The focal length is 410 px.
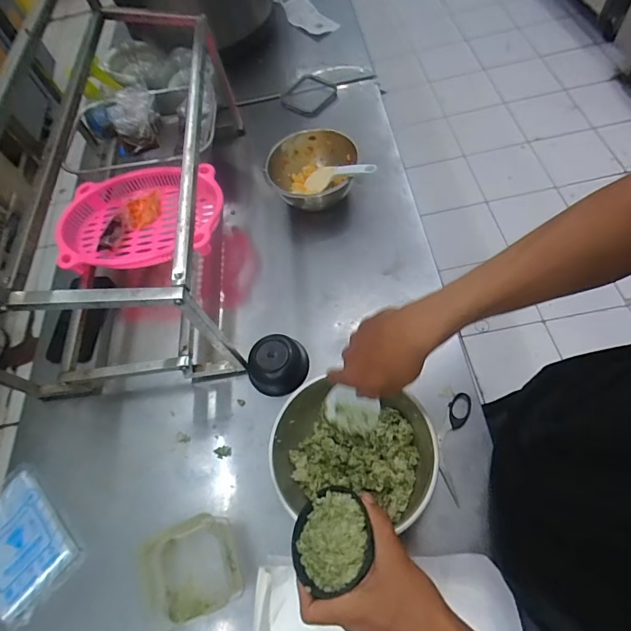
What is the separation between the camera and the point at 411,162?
191.2cm

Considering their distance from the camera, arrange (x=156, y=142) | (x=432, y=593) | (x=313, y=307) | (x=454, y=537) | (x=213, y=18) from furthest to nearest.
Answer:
1. (x=213, y=18)
2. (x=156, y=142)
3. (x=313, y=307)
4. (x=454, y=537)
5. (x=432, y=593)

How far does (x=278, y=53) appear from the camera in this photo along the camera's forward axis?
1.083 m

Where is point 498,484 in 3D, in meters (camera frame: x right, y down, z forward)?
(0.208, 0.192, 0.463)

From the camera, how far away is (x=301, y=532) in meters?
0.419

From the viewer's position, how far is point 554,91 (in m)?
1.953

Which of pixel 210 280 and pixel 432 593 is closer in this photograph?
pixel 432 593

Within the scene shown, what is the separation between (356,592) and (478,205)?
5.676 ft

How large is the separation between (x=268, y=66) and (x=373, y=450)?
997 millimetres

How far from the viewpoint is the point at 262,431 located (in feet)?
1.925

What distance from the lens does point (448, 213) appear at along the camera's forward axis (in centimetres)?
177.4

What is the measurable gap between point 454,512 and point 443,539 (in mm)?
35

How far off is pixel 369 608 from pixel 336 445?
211mm

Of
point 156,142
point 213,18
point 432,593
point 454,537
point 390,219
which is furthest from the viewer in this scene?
point 213,18

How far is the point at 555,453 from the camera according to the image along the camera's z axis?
414mm

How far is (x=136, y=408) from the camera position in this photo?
628 millimetres

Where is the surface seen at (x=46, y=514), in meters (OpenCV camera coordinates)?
(-0.360, 0.267, 0.546)

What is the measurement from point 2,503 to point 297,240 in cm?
58.7

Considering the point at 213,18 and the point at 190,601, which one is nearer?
the point at 190,601

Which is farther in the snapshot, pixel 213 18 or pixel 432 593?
pixel 213 18

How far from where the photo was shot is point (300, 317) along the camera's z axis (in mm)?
657

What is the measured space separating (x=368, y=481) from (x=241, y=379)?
0.247 m

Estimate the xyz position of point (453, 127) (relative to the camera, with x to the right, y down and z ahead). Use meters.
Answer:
(0.678, -0.925, 2.011)
